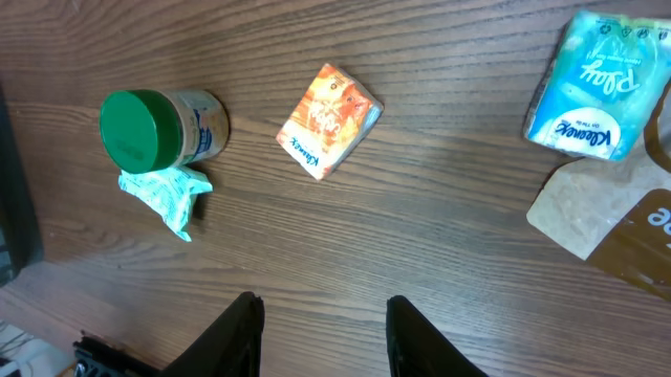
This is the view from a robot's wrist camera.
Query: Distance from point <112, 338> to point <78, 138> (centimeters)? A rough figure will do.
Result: 31 cm.
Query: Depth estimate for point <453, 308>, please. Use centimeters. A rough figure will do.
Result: 28 cm.
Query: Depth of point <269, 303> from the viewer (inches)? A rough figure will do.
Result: 14 in.
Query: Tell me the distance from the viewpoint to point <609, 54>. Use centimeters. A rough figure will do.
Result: 17 cm.
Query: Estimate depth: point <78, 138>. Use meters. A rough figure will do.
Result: 0.43 m.
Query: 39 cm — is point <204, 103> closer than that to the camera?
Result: Yes.
